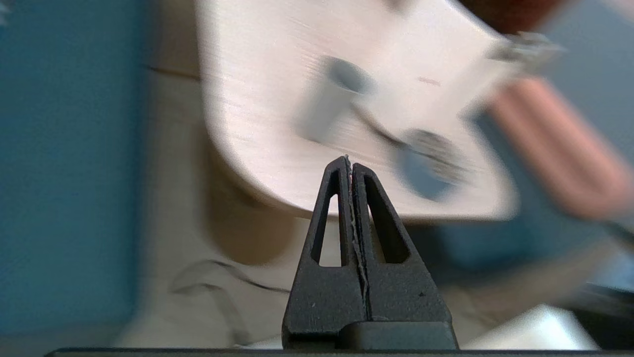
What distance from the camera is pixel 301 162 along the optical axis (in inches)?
19.58

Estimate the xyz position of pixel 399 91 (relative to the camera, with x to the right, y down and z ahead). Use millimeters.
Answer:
(140, -154, 563)

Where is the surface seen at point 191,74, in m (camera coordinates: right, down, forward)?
(-0.585, -0.489, 1.500)

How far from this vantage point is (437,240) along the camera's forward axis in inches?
42.41

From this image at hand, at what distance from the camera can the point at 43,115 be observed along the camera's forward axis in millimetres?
678

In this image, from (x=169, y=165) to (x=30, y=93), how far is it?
0.52 m

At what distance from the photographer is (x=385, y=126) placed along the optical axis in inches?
23.83

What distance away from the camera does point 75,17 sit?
0.89 meters

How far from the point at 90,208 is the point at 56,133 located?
7.62 inches

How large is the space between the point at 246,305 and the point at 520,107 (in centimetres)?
129.3

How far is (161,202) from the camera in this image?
1100 mm

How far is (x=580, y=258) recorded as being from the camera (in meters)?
1.27

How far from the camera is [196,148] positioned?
1299mm

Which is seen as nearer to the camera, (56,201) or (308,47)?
(56,201)

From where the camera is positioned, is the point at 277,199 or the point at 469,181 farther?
the point at 469,181

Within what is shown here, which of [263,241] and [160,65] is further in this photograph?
[160,65]

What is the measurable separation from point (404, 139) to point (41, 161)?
691 millimetres

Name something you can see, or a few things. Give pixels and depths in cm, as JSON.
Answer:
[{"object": "cup", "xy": [332, 106], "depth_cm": 47.1}, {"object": "table", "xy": [258, 99], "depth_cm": 54.6}]
